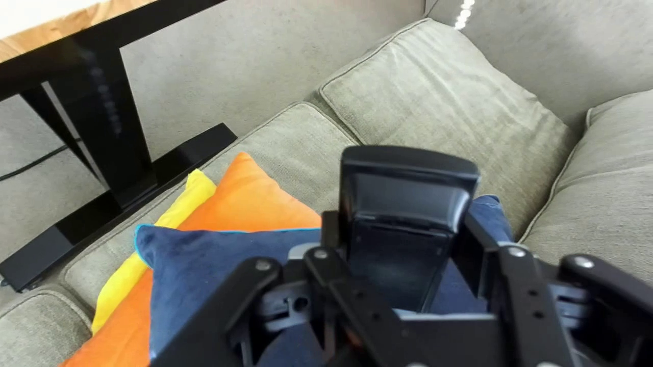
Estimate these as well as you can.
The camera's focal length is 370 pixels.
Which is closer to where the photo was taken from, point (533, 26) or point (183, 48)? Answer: point (533, 26)
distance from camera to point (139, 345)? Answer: 38.4 cm
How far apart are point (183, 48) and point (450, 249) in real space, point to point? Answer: 137.9 cm
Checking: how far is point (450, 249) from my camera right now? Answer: 14.6 cm
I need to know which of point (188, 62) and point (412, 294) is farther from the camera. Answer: point (188, 62)
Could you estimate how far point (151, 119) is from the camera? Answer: 115.7 cm
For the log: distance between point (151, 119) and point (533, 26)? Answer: 114.5 cm
